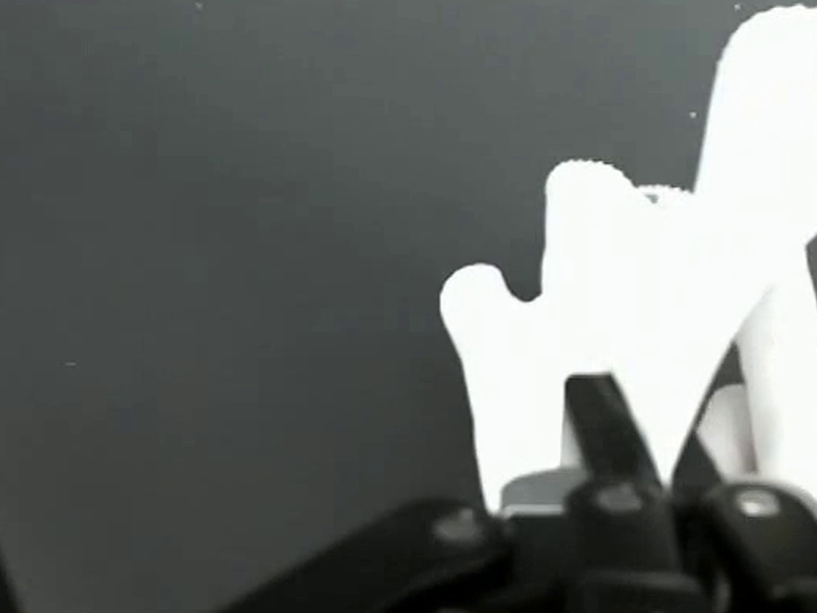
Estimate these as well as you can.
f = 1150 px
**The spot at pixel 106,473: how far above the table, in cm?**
0.0 cm

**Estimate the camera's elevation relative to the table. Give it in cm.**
41.0 cm

